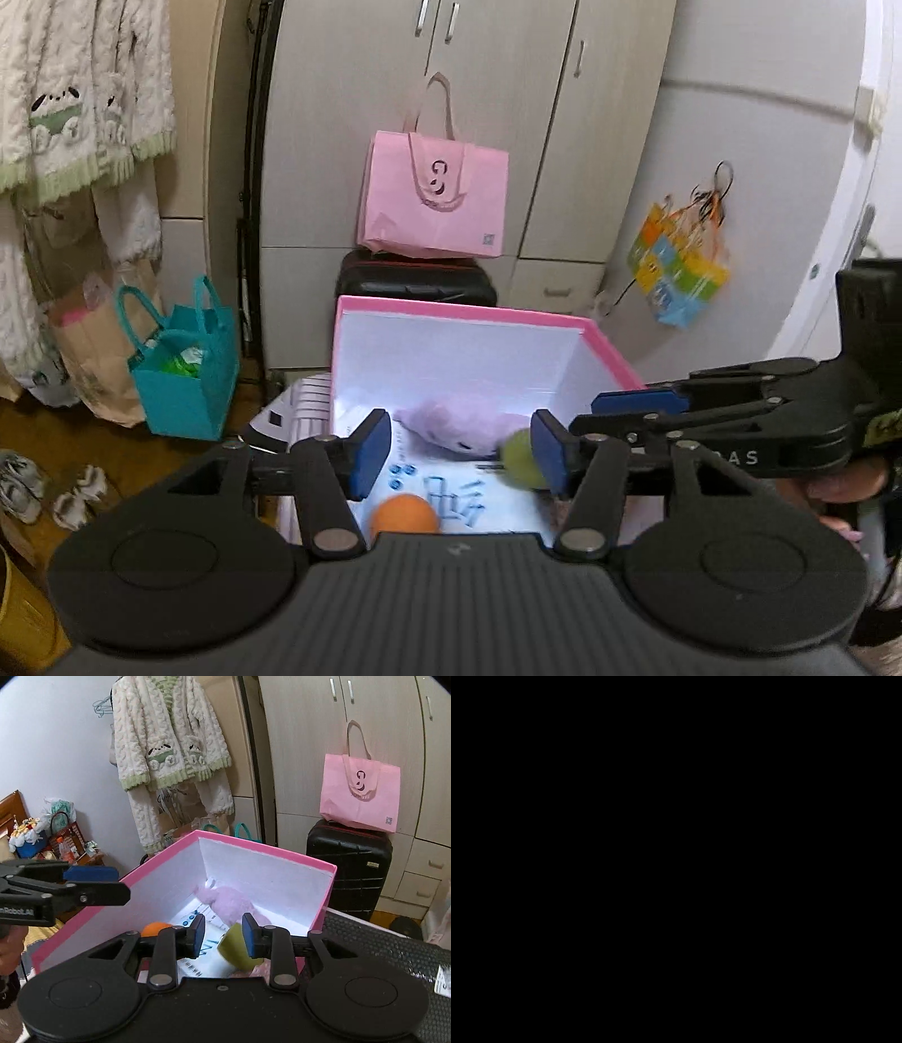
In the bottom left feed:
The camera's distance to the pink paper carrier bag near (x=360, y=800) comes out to 61.3 cm.
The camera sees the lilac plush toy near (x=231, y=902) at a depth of 30.7 cm.
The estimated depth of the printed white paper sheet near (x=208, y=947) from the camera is 24.4 cm.
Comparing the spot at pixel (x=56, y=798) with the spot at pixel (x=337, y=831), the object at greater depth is the spot at pixel (x=56, y=798).
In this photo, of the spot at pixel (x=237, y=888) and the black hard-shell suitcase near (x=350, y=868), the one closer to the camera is the spot at pixel (x=237, y=888).
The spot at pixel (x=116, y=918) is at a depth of 23.5 cm.
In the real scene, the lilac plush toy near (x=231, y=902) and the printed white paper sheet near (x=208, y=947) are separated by 8.4 cm, point to point.
